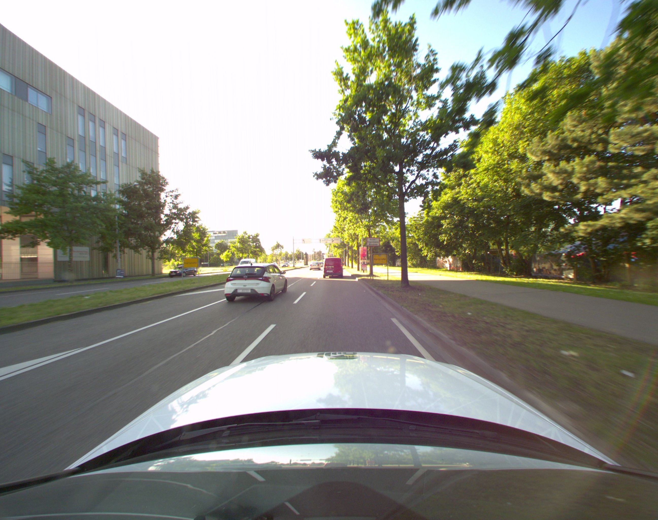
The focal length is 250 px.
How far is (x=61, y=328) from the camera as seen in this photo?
5.70 metres

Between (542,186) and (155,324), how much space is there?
1727 cm

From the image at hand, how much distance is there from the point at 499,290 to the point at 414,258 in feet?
117

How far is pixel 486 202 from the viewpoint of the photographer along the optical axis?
59.1 ft

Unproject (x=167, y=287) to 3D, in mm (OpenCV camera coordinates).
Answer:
(-9011, 1546, 13352)

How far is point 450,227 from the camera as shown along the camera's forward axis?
19985 mm

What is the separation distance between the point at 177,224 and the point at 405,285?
103ft

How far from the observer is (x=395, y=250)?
5058cm

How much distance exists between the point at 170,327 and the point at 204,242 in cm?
4144

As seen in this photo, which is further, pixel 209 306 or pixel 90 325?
pixel 209 306

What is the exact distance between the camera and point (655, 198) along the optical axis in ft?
29.9

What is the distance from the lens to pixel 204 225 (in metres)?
41.7

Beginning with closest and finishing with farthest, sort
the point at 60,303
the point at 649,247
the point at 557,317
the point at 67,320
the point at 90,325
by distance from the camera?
1. the point at 557,317
2. the point at 90,325
3. the point at 67,320
4. the point at 60,303
5. the point at 649,247

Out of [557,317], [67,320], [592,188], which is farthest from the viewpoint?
[592,188]

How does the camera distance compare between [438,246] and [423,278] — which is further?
[438,246]

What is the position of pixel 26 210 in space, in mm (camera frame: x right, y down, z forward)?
(-23603, -3614, 18921)

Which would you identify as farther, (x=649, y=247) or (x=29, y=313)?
(x=649, y=247)

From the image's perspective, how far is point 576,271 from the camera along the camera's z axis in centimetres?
1636

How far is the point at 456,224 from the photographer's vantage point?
65.7ft

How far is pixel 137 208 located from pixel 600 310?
124ft

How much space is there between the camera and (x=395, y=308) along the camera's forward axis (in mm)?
7339

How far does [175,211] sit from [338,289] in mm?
28590

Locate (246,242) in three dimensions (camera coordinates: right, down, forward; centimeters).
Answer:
(-2183, -386, 6148)
